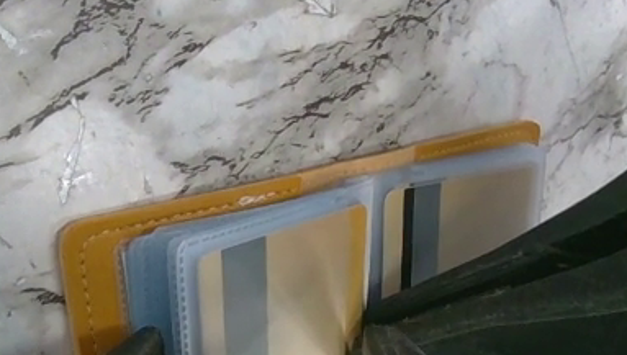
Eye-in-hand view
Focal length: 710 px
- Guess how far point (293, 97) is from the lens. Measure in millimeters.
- 169 millimeters
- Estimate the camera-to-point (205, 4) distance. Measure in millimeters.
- 150 millimeters
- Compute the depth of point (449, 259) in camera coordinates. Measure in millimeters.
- 206 millimeters
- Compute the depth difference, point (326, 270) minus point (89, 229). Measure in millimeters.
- 34 millimeters
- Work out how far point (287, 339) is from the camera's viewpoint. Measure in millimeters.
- 167 millimeters
